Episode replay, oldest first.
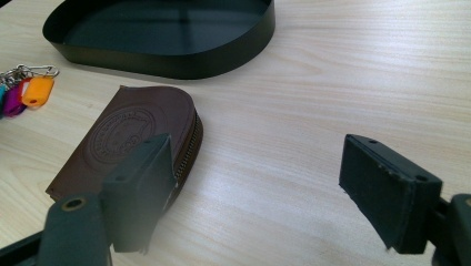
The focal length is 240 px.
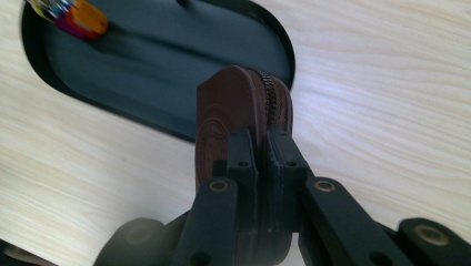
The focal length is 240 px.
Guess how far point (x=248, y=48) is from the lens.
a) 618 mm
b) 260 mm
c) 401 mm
b
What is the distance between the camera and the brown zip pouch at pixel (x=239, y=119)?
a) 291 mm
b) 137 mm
b
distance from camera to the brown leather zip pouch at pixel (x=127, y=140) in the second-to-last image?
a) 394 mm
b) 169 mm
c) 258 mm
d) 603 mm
b
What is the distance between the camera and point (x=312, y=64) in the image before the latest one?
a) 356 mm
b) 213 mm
b
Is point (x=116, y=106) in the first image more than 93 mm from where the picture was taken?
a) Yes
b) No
a
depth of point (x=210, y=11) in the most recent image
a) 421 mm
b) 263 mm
b
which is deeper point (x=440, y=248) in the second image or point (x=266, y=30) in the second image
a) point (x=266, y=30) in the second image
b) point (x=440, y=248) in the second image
a
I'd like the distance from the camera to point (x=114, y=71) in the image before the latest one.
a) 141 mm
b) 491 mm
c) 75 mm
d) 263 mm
d
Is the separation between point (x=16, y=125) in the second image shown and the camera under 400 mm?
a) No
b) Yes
b
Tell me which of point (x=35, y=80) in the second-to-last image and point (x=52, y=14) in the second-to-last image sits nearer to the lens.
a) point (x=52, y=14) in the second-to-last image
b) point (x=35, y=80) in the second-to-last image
b
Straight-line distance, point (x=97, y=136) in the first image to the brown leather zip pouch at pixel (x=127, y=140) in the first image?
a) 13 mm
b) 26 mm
b
